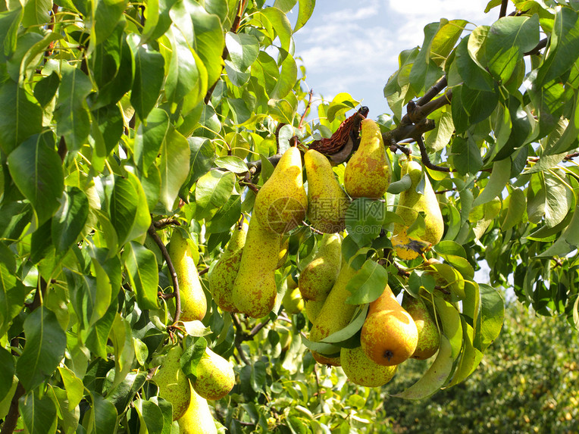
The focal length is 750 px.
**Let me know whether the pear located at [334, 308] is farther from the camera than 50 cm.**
yep

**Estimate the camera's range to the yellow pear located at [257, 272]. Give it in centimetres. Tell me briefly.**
90.3 cm.

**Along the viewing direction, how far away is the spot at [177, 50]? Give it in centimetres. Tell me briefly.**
61.3 cm, roughly.

